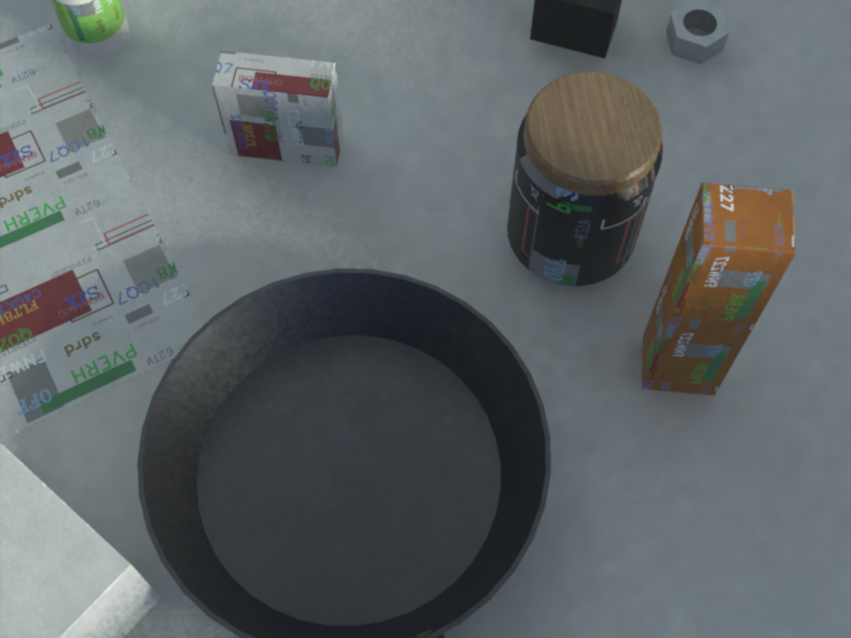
**Question:** which one closer to camera, the jar at [583, 177] or the nut at [703, 21]?
A: the jar
B: the nut
**Answer:** A

**Question:** Find the distance between the nut at [703, 21] and the jar at [583, 177].
A: 58.7 inches
B: 33.1 inches
C: 10.5 inches
D: 18.7 inches
**Answer:** C

**Question:** Which lies at the greater depth: the pan at [344, 460] or the box at [717, 285]?
A: the pan
B: the box
**Answer:** A

**Question:** Estimate how far from the lens the spot at pixel [749, 322] is.
A: 12.8 inches
B: 25.8 inches
C: 36.7 inches
D: 18.1 inches
**Answer:** B

**Question:** Compute the depth of the spot at pixel [198, 372] in camera coordinates.
A: 40.5 inches
B: 81.5 inches
C: 28.5 inches
D: 57.4 inches
**Answer:** C

**Question:** So how far away from us is the spot at pixel [486, 73] in this picture?
A: 22.4 inches
B: 33.9 inches
**Answer:** B

